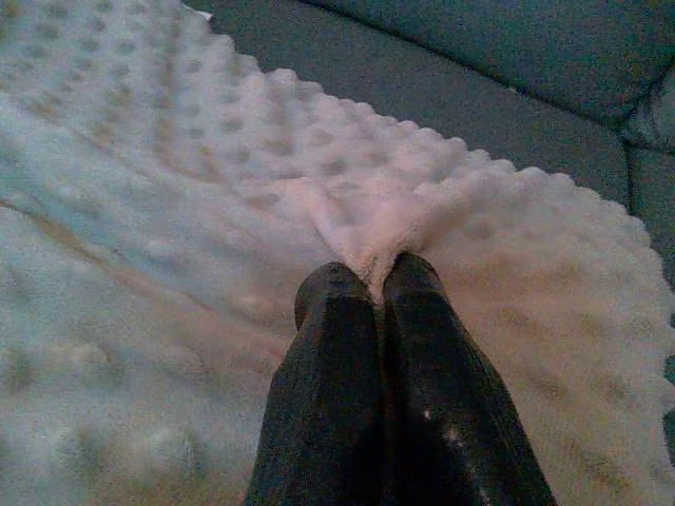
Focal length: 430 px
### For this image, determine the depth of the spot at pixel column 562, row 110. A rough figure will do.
39 cm

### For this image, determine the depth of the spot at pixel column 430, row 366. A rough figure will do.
6 cm

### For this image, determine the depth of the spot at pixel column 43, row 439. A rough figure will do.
8 cm

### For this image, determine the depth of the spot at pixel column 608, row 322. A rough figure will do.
11 cm

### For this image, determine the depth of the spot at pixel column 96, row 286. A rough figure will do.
10 cm

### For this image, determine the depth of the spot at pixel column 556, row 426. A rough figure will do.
9 cm

